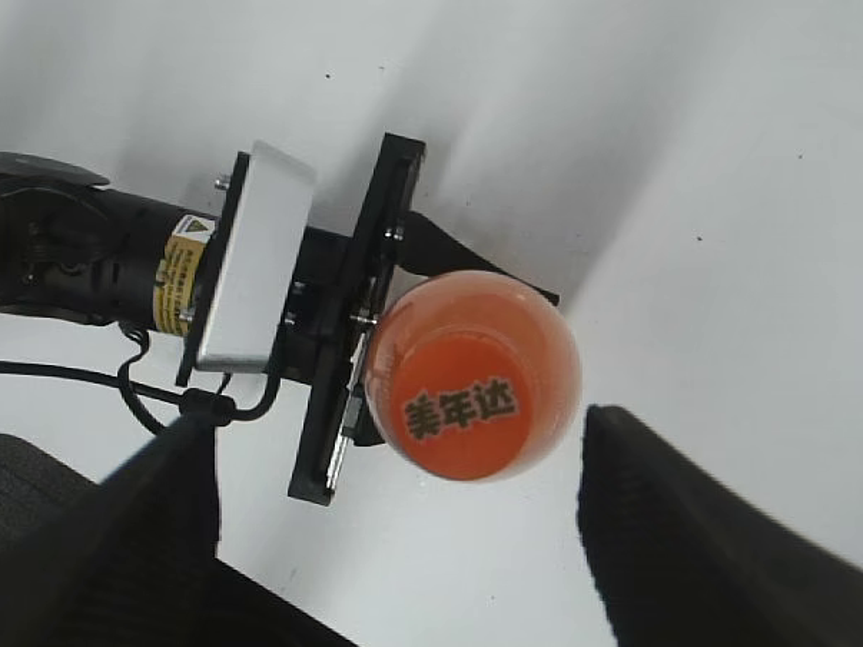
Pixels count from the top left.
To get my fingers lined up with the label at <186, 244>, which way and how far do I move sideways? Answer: Left: 8.3 centimeters
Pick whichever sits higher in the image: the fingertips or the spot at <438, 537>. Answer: The fingertips
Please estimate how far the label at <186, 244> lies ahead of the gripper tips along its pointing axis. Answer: 17.3 centimeters
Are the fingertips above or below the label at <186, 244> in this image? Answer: Below
